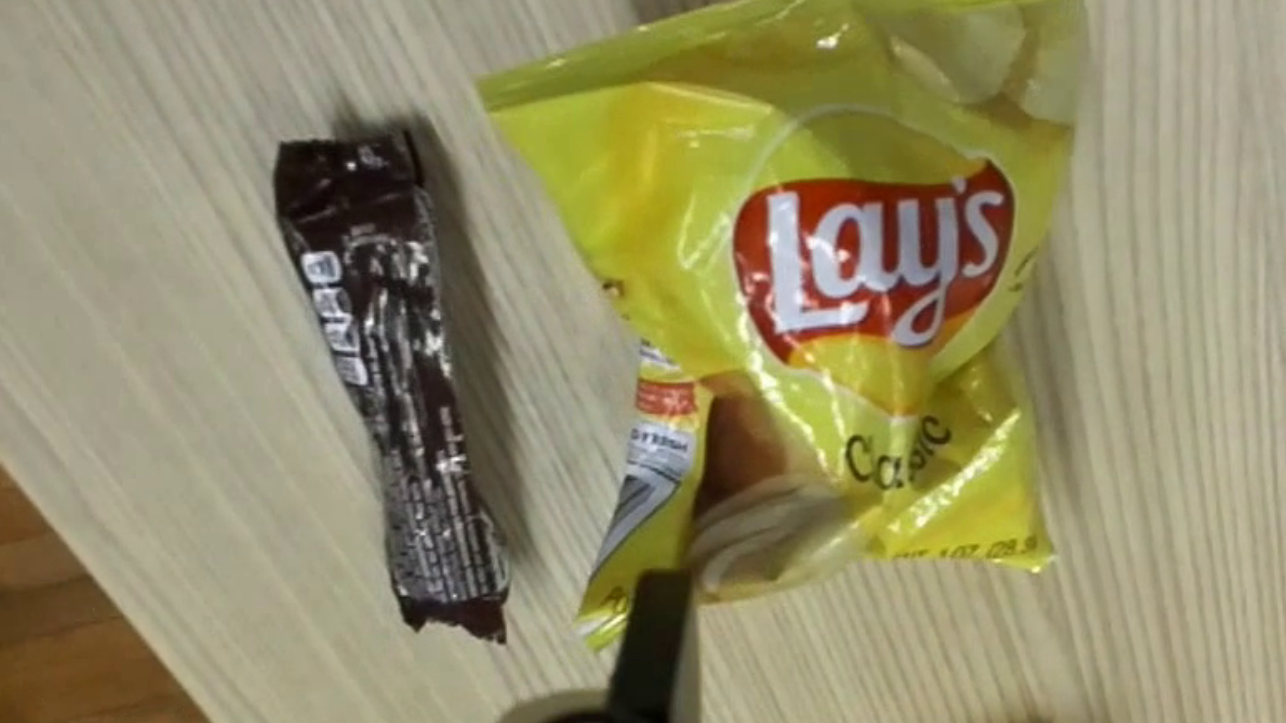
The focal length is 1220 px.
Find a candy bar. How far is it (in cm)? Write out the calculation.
Location: (394, 388)
Edge pixels: (345, 134), (436, 624)
Span in the image = √((436 − 345)² + (624 − 134)²) = 498 px
True span ≈ 13.0 cm
Distance from the camera = focal length × true span ÷ span in the image = 1220 × 13.0 ÷ 498 = 31.8 cm
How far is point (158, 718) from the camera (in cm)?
146.5
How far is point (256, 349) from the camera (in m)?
0.320
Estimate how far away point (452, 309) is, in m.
0.311
